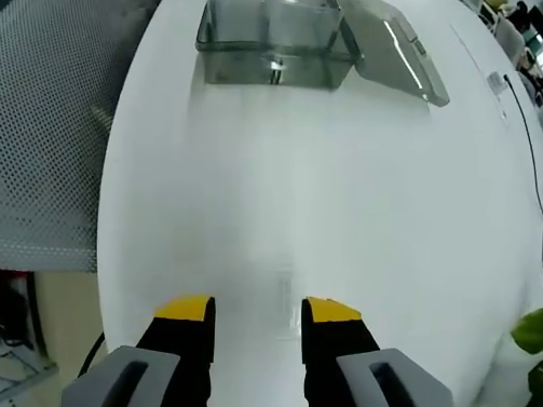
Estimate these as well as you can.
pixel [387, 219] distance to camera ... 16.2 cm
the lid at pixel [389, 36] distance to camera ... 17.7 cm
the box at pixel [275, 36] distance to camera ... 16.5 cm
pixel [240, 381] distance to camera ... 12.8 cm
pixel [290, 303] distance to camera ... 14.3 cm
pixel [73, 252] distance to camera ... 11.4 cm
